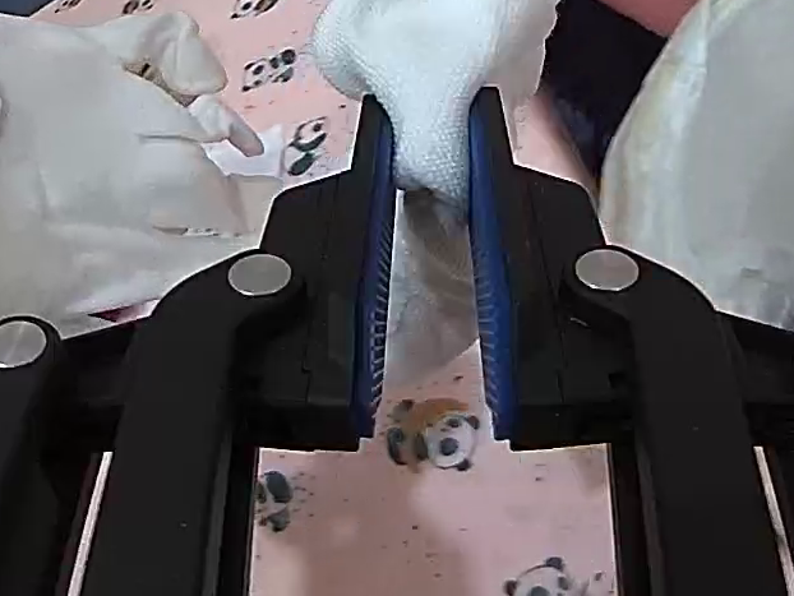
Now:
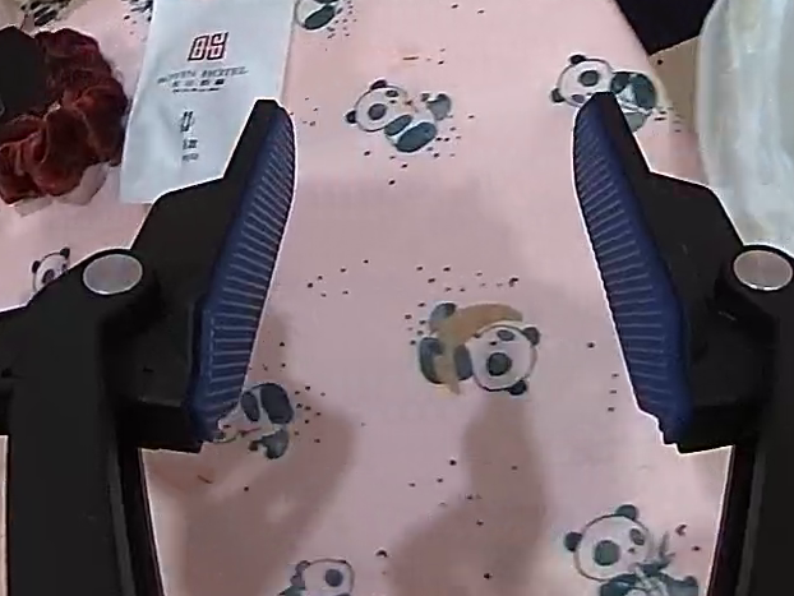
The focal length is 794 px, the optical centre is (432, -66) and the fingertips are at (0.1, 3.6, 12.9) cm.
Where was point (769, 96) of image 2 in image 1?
[666, 204]
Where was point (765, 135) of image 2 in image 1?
[660, 237]
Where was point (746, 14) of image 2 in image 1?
[644, 136]
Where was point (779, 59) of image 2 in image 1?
[681, 169]
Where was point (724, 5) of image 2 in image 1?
[626, 130]
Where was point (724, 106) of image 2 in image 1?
[621, 219]
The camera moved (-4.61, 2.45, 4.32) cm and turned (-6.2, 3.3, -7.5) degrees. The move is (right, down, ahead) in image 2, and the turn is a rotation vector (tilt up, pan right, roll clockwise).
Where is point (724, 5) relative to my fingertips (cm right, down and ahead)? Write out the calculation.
In image 1: (626, 130)
Lens distortion: small
Without the rotation = (626, 130) rotated by (6.2, -3.3, 7.5) degrees = (554, 59)
Parallax in x = 554 - 724 = -170 px
Pixels from centre = 554 - 432 = 122 px
Depth = (focal length × move right - pixels from centre × move ahead) / parallax = (794 × (-4.61) - 122 × 4.32) / (-170) = (-3660.34 - 527.04) / (-170) = -4187.38 / (-170) = 24.6 cm
Right of the camera ≈ 9.5 cm
Down from the camera ≈ 2.3 cm
From the fingertips = (right, down, depth) - fingertips = (9.5, 2.3, 24.6) - (0.1, 3.6, 12.9) = (9.4, -1.3, 11.7) cm
Would closing now pinch that exact spot? no
